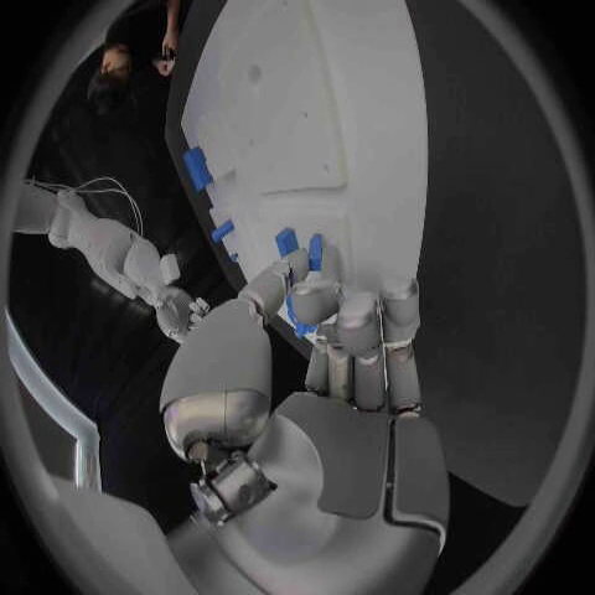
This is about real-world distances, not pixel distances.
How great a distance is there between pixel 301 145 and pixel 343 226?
0.055 meters

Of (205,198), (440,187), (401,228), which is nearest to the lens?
(440,187)

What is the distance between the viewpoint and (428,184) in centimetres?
6.9

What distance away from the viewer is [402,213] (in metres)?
0.087

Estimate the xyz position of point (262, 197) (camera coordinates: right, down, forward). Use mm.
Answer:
(-43, -91, 175)

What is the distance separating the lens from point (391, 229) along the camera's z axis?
98 millimetres

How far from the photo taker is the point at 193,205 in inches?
18.95

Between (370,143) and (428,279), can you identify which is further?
(428,279)

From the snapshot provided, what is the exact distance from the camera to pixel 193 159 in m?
0.209

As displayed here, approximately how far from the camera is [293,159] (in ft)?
0.363

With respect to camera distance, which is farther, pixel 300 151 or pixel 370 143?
pixel 300 151

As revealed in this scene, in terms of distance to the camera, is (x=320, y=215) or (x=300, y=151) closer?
(x=300, y=151)

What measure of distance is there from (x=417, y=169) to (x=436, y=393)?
0.192m

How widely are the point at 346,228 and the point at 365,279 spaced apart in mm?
40

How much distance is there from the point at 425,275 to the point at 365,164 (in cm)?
7.3

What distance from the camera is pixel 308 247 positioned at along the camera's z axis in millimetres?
156

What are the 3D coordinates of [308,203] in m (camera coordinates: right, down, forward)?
(0.007, -0.065, 0.137)

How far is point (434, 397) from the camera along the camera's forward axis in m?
0.151

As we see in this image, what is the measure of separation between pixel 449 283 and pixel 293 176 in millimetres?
131

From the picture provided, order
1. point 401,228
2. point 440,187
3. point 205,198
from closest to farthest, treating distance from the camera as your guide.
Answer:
point 440,187, point 401,228, point 205,198

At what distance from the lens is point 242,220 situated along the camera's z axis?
235 mm

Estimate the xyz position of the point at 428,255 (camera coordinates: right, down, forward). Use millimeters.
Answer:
(84, -22, 91)

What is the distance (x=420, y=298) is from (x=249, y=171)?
0.192 meters
